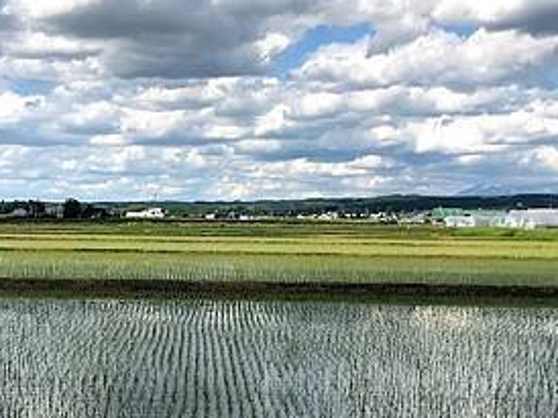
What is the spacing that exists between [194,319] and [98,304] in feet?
12.2

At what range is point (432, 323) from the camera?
23051 millimetres

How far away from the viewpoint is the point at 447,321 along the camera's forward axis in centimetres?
2361

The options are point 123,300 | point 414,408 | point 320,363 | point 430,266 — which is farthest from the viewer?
point 430,266

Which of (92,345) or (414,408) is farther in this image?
(92,345)

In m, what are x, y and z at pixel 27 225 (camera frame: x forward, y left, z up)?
(75.32, 19.67, -1.27)

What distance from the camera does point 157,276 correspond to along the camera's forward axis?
3086cm

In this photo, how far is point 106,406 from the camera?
40.2 ft

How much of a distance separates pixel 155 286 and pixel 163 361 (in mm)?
12707

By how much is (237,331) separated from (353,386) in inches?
243

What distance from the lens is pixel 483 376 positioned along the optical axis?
15.9 meters

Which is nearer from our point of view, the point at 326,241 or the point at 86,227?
the point at 326,241

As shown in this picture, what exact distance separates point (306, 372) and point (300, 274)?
54.7ft

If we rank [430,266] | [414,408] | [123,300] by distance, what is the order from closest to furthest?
[414,408] → [123,300] → [430,266]

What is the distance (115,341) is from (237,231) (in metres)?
52.1

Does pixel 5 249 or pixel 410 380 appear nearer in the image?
pixel 410 380

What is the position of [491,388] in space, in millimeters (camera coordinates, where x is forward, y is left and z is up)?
(14854, -3157, -2681)

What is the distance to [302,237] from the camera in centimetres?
6030

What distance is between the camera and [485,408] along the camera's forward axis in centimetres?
1326

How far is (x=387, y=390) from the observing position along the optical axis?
14442mm

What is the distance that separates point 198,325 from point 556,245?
3535 centimetres

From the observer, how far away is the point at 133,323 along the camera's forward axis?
2122 centimetres

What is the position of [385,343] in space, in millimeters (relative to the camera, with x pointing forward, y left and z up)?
(19376, -2081, -2644)
